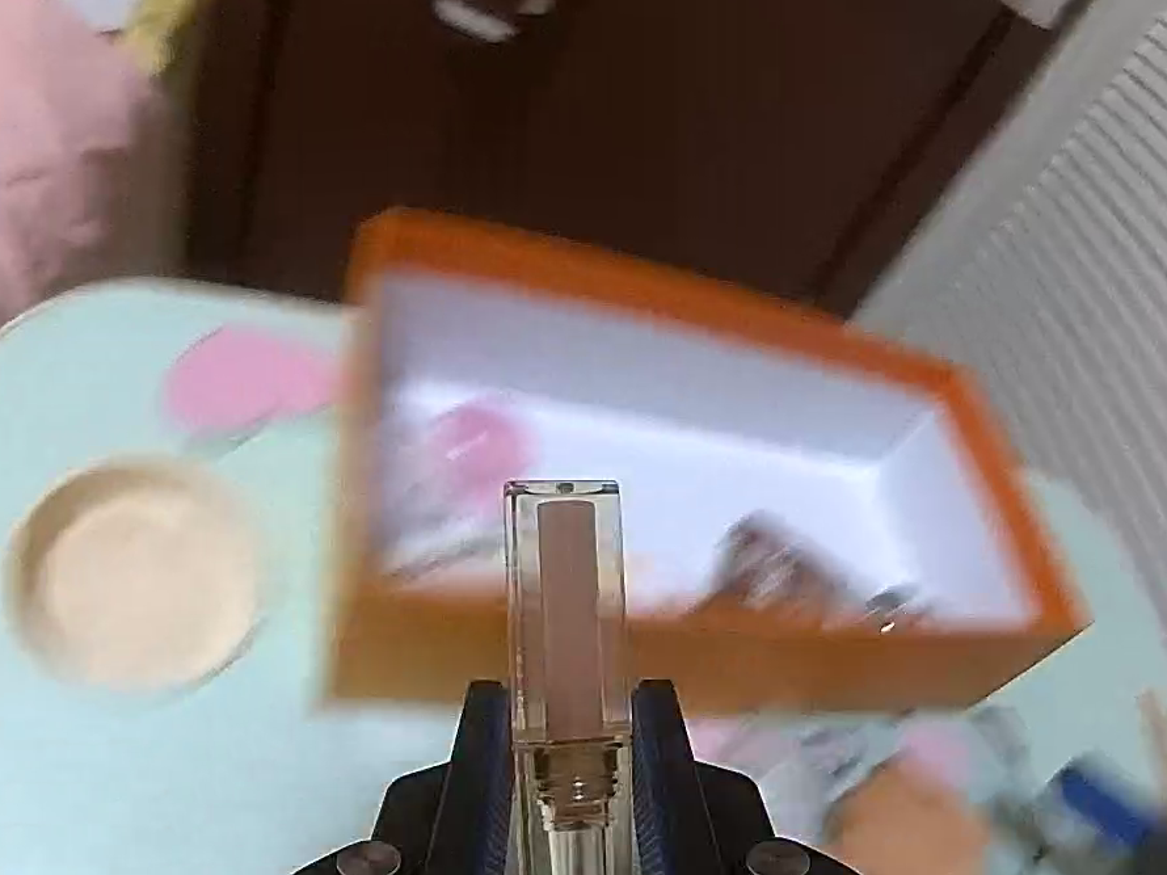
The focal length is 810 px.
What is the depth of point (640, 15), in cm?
63.2
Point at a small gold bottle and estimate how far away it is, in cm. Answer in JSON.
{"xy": [573, 823], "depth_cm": 11.1}
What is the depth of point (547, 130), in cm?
72.6
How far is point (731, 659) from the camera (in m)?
0.21
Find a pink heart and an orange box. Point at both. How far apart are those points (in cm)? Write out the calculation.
Pink heart: at (239, 379), depth ≈ 25.0 cm
Orange box: at (719, 403), depth ≈ 29.2 cm
Gap in the image plane ≈ 16.4 cm
Depth gap = 29.2 - 25.0 = 4.2 cm
Total distance = √(gap in the image plane² + depth gap²) = √(16.4² + 4.2²) = 16.9 cm
